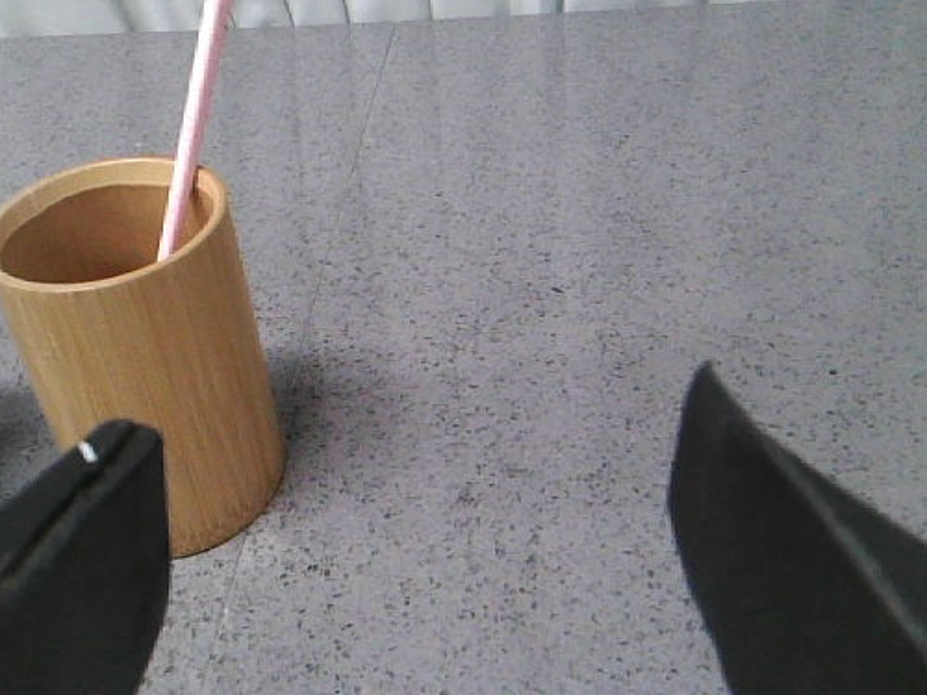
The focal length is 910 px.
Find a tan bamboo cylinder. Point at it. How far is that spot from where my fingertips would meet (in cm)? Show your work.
Where the fingertips would meet: pixel (417, 479), depth ≈ 11.7 cm
Tan bamboo cylinder: pixel (126, 334), depth ≈ 28.6 cm
Forward = object depth - fingertip depth = 28.6 - 11.7 = 16.9 cm
Right of the fingertips ≈ -8.7 cm
Down from the fingertips ≈ 0.1 cm
Total distance = √(forward² + right² + down²) = √(16.9² + (-8.7)² + 0.1²) = 19.0 cm
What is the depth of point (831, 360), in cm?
39.9
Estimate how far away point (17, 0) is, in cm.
80.1
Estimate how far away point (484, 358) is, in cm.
42.1
